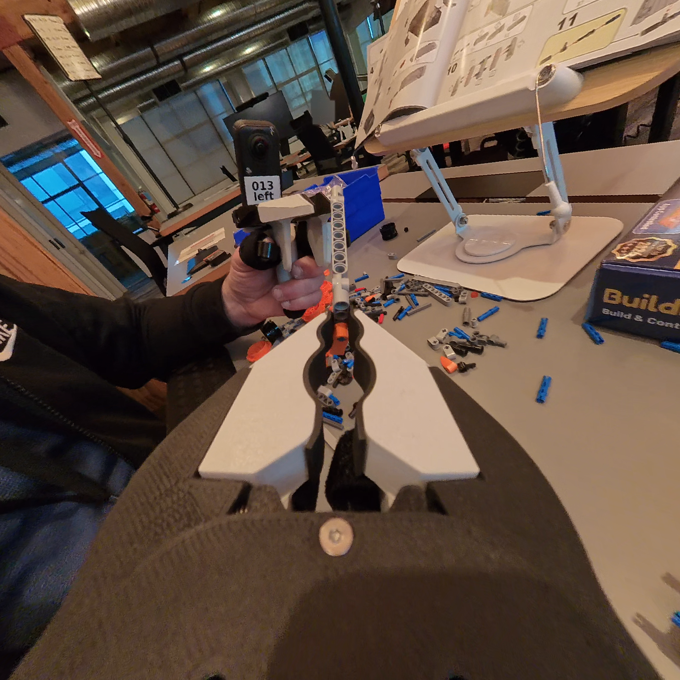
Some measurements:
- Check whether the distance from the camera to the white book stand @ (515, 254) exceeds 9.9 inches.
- Yep.
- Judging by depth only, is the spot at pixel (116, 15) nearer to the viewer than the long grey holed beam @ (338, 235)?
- Nope.
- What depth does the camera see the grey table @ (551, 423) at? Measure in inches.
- 7.9 inches.
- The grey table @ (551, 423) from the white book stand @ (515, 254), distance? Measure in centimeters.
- 23.1 centimeters.
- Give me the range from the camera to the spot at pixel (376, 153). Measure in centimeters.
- 38.0 centimeters.
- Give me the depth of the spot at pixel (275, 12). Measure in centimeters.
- 499.4 centimeters.
